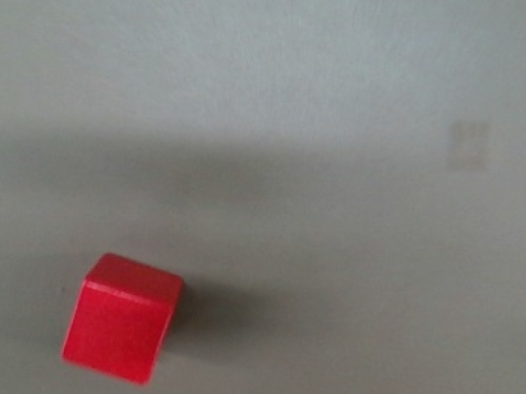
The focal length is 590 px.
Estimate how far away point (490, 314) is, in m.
0.362
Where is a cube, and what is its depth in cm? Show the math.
Location: (122, 318)
Endpoints: (103, 373), (139, 263)
Size in the image = sqrt((139 - 103)^2 + (373 - 263)^2) = 116 px
Actual size: about 6.5 cm
Distance = focal length * actual size / size in the image = 590 * 6.5 / 116 = 33.1 cm
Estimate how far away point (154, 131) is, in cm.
33.5
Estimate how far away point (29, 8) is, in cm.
31.9
